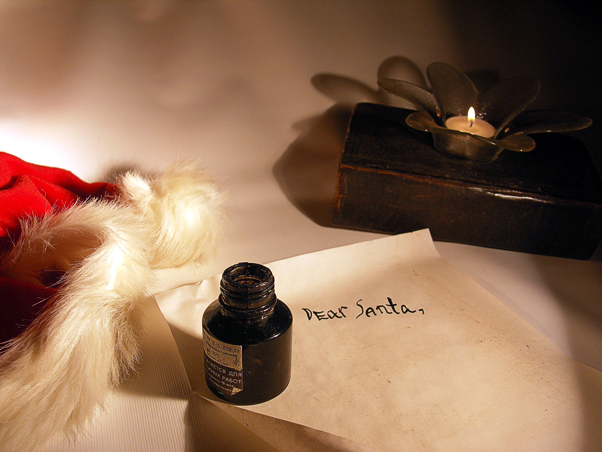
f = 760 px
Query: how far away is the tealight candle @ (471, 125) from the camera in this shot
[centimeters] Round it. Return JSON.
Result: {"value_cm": 56}
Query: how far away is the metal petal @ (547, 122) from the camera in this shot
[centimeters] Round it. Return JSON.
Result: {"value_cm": 57}
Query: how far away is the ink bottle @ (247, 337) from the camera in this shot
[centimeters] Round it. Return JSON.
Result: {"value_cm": 40}
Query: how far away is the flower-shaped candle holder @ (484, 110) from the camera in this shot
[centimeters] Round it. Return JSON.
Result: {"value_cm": 61}
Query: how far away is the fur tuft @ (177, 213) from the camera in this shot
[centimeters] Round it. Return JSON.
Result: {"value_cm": 50}
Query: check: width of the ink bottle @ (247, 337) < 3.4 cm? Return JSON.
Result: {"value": false}
